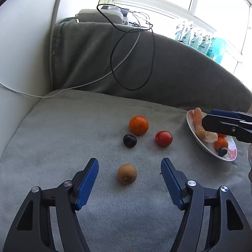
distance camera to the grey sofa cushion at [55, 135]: 7.0 inches
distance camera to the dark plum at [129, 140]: 7.7 inches
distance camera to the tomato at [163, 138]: 8.2 inches
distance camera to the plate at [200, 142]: 8.0 inches
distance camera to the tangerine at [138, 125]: 8.4 inches
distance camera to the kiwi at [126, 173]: 5.6 inches
